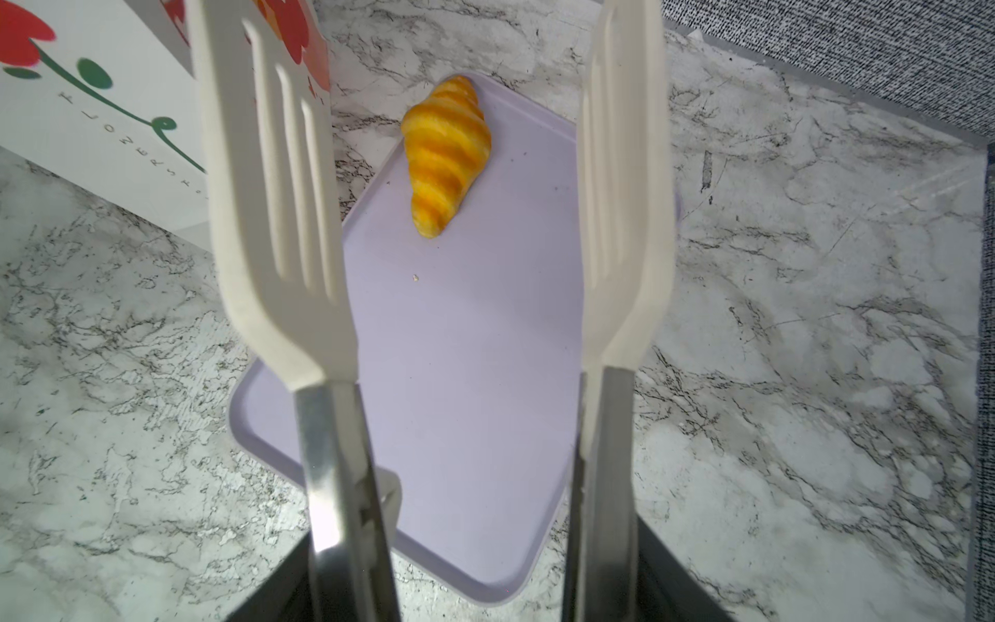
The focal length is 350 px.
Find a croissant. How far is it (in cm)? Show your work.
Location: (447, 156)
Edge pixels: (440, 83), (456, 213)
Size in the image = √((456 - 440)² + (213 - 83)²) = 131 px
True size ≈ 11.4 cm
Distance = focal length · true size / size in the image = 350 · 11.4 / 131 = 30.5 cm
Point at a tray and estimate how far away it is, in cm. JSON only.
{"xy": [463, 377], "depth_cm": 29.9}
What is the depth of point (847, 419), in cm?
31.0
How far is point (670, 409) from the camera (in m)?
0.304
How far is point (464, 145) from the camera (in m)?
0.300
